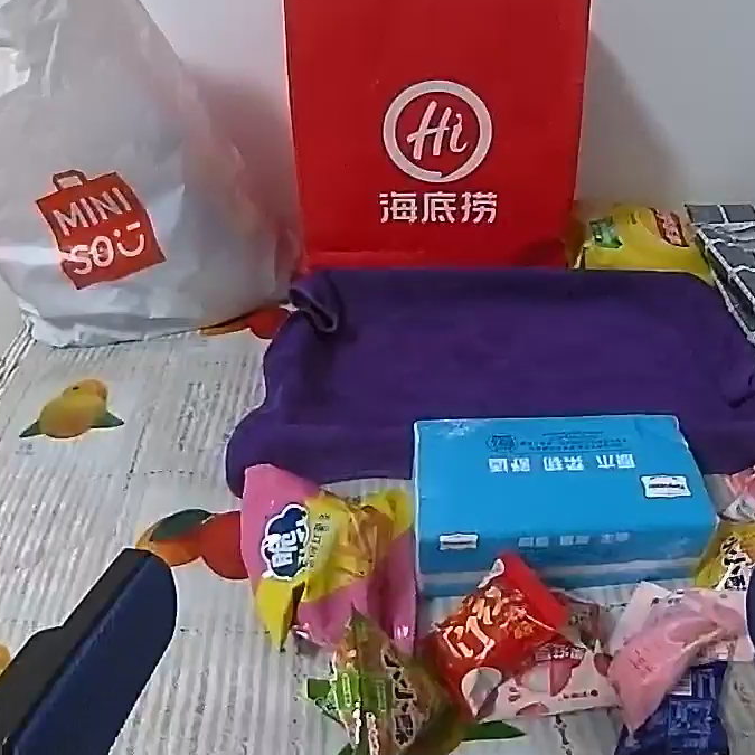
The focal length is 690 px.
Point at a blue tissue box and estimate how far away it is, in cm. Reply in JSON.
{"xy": [596, 499], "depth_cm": 33.7}
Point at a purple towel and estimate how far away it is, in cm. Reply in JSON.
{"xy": [378, 352], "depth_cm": 52.9}
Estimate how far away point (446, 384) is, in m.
0.50
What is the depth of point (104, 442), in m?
0.44
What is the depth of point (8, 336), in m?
0.69
